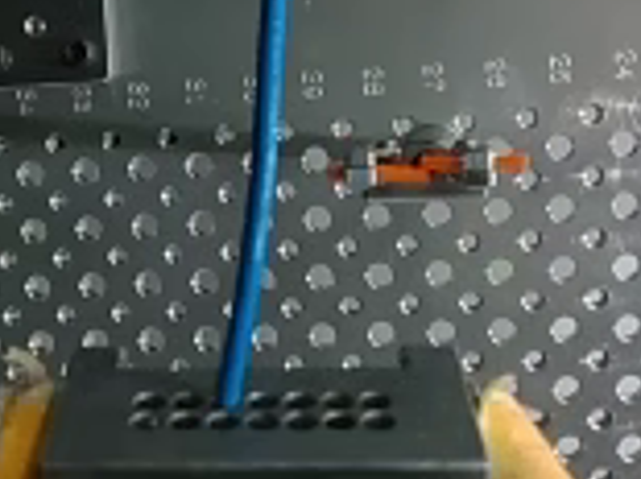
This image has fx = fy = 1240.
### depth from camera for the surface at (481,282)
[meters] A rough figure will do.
It's 0.42 meters away.

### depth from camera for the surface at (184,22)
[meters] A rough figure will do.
It's 0.42 meters away.

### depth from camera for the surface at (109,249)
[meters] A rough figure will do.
It's 0.43 meters away.

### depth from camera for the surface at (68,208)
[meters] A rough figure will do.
It's 0.43 meters away.

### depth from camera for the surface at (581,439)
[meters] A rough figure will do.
It's 0.42 meters away.

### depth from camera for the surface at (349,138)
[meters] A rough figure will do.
It's 0.42 meters away.

